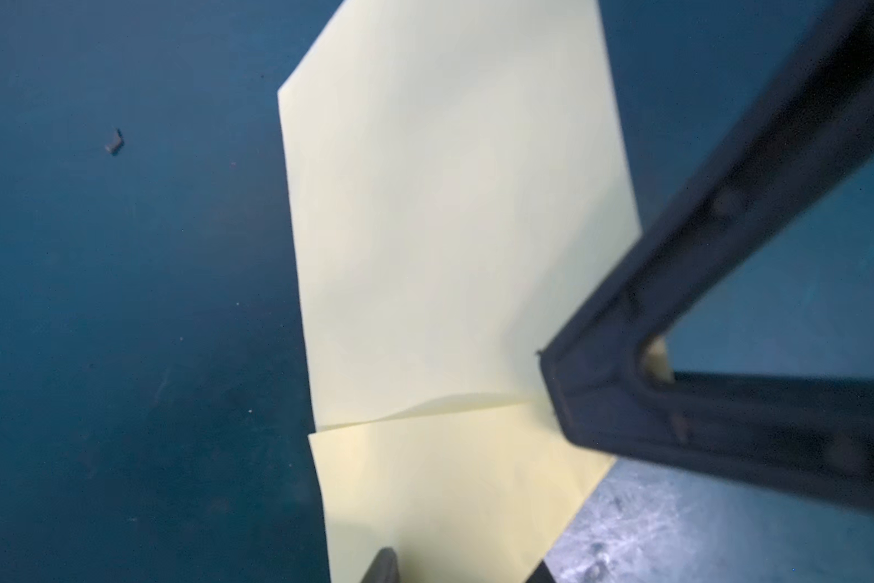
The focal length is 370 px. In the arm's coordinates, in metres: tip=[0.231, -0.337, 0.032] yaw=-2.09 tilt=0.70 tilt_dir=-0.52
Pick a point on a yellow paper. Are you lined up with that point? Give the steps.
Yellow paper: pixel (402, 482)
Spot straight below the gripper: (452, 546)
Error right in the picture ≈ -0.014 m
Error up in the picture ≈ 0.013 m
Picture right, in the arm's axes = (cos(yaw), sin(yaw)) = (cos(-2.09), sin(-2.09)) = (-0.496, -0.868)
Picture up, in the arm's axes = (-sin(yaw), cos(yaw)) = (0.868, -0.496)
Move = error right × picture right + error up × picture up = -0.014 × (-0.496, -0.868) + 0.013 × (0.868, -0.496) = (0.018, 0.006) m
New position = tip + move = (0.231, -0.337) + (0.018, 0.006) = (0.249, -0.331) m
Length of the move = √(0.018² + 0.006²) = 0.019 m
Lined up (within 0.02 m)? 0.019 < 0.02, so yes
